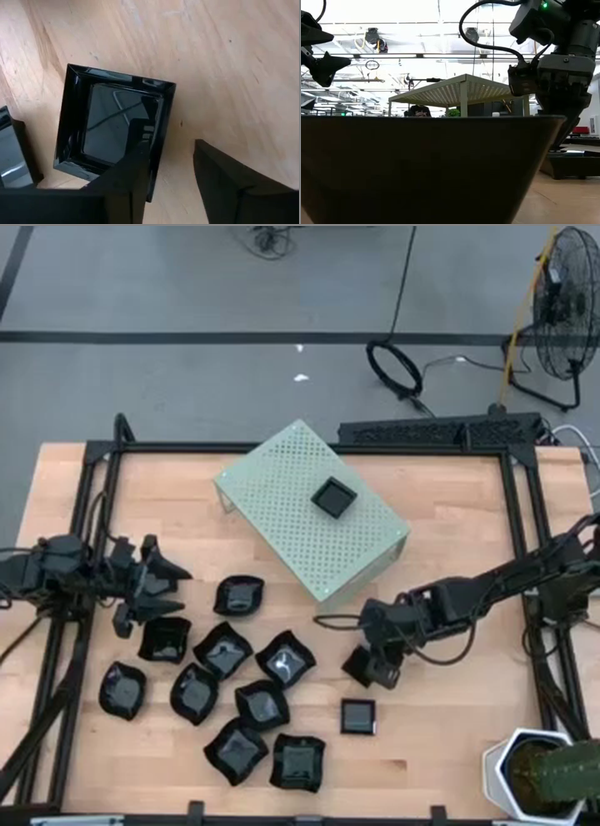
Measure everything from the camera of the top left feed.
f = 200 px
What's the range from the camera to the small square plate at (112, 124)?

Somewhere near 11.7 centimeters.

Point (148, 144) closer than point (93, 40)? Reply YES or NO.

YES

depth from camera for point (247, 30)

Depth: 10.0 centimeters.

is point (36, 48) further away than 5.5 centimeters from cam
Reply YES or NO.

YES

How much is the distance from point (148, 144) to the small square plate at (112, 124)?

Close to 2.9 centimeters.

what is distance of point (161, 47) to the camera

11.3 centimeters.

